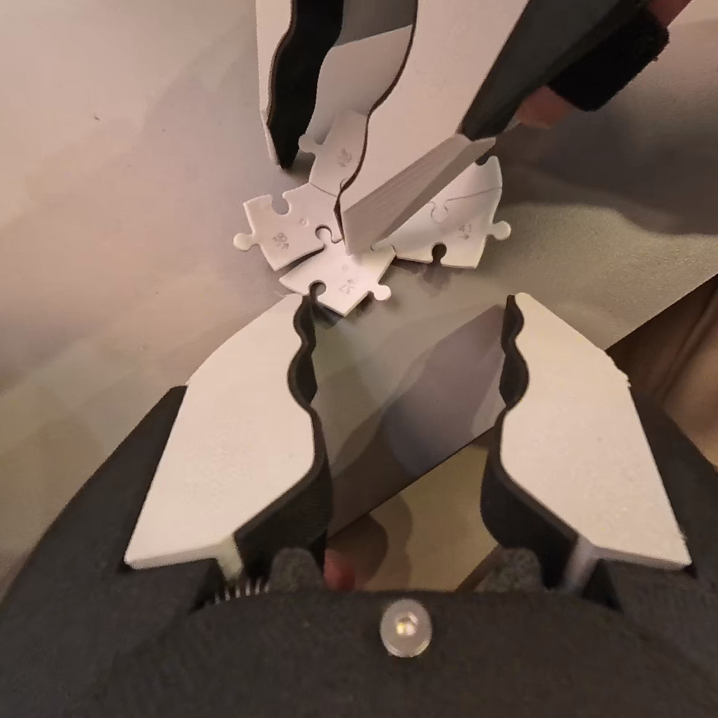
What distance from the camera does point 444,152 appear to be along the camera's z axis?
8.7 centimetres

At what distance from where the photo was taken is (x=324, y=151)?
0.14 metres

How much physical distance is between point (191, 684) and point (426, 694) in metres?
0.03

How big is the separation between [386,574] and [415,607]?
0.10m

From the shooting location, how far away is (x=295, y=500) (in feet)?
0.23

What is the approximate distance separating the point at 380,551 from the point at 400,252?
98 mm

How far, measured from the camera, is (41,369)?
0.16 m

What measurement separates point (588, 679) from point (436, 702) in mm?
16

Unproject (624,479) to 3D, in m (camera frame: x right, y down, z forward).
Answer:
(0.045, 0.020, 0.067)

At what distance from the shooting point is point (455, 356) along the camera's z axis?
141 millimetres

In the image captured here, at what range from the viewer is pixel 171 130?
156mm

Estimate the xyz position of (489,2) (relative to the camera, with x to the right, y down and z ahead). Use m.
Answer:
(0.023, -0.061, 0.066)

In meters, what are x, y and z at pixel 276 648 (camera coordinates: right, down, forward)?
(-0.008, 0.032, 0.051)

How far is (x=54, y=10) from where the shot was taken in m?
0.16

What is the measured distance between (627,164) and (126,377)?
0.616 ft

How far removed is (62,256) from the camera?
0.518 ft

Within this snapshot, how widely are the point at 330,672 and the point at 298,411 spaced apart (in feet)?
0.15

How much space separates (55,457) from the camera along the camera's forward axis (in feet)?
0.51
